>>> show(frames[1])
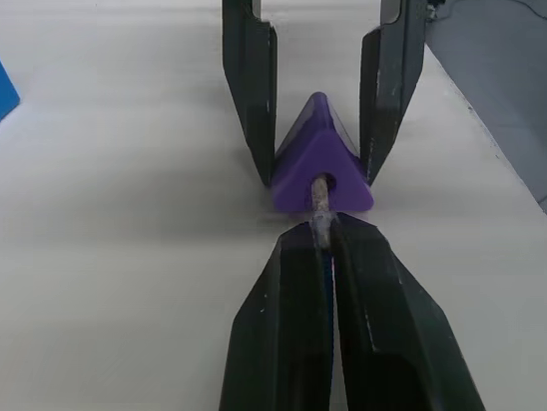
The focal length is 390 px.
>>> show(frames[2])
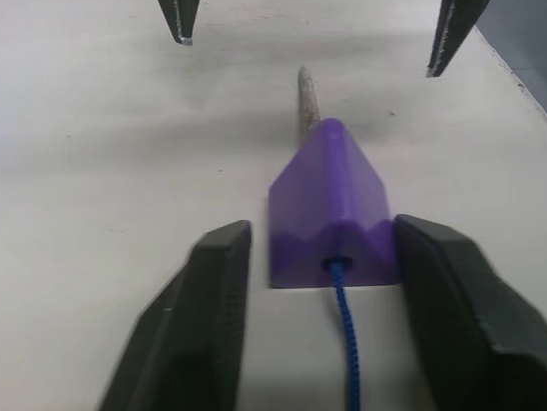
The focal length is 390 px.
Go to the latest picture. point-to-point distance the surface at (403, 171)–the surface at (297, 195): 2in
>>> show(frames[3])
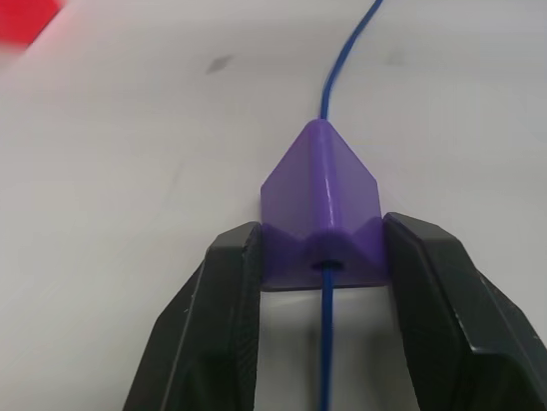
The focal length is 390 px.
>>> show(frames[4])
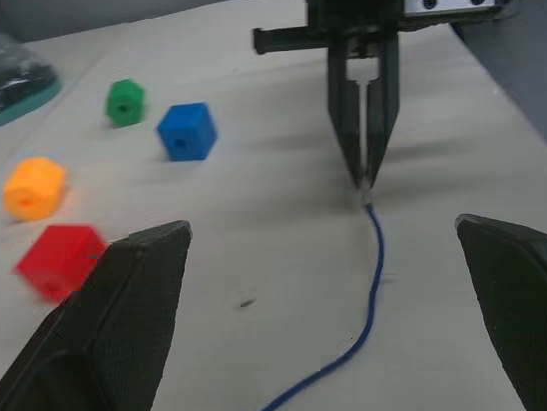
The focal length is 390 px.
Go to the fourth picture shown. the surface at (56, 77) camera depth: 18in
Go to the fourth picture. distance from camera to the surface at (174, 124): 10in
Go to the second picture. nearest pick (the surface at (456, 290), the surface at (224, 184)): the surface at (456, 290)
